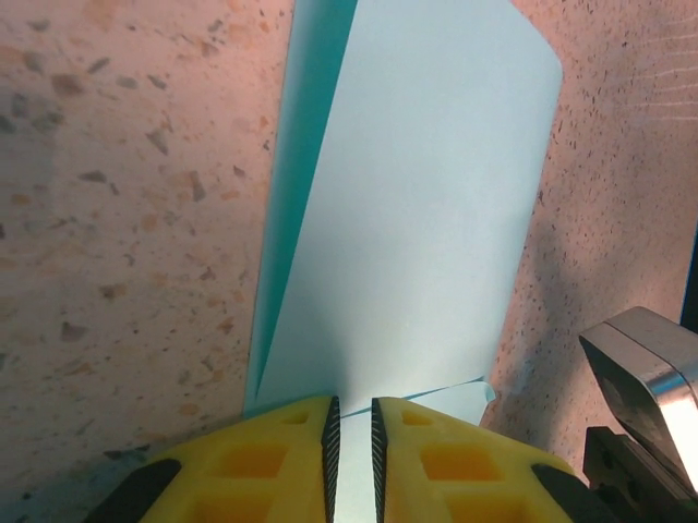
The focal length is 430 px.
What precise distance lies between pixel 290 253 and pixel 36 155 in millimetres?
42

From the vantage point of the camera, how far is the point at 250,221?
0.075 meters

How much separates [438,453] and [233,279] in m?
0.046

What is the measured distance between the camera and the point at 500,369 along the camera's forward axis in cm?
15.8

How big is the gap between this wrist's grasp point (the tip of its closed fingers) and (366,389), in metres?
0.012

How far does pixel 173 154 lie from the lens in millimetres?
65

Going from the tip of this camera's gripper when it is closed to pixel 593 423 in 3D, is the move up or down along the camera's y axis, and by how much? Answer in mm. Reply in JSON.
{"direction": "down", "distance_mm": 70}

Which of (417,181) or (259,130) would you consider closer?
(259,130)

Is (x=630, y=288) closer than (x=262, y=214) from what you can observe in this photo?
No

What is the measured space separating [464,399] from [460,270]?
0.046 m

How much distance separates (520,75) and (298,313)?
102 mm

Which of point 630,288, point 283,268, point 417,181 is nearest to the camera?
point 283,268

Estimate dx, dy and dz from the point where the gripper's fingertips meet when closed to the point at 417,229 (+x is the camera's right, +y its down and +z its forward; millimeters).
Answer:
(16, -42, 13)

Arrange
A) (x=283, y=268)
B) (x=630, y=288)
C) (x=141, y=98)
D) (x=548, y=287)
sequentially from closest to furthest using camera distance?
(x=141, y=98), (x=283, y=268), (x=548, y=287), (x=630, y=288)

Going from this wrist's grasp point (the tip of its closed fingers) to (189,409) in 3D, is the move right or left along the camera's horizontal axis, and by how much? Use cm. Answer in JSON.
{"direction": "left", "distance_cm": 2.9}

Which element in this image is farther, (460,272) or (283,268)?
(460,272)

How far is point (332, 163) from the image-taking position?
0.278 ft

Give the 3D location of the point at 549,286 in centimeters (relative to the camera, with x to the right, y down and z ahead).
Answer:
(8.4, 1.1, 17.8)

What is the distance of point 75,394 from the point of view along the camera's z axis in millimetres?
60

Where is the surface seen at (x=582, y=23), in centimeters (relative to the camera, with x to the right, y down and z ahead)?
(8.9, -9.0, 15.9)

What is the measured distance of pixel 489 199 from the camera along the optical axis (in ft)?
0.420

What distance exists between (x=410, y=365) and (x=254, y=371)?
0.157ft

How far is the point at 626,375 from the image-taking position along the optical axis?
12.2 cm

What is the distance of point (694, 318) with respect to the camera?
493mm

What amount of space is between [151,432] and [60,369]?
18mm

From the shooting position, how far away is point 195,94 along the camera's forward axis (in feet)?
0.214

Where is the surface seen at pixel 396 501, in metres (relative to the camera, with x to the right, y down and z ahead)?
(0.007, 0.036, 0.064)
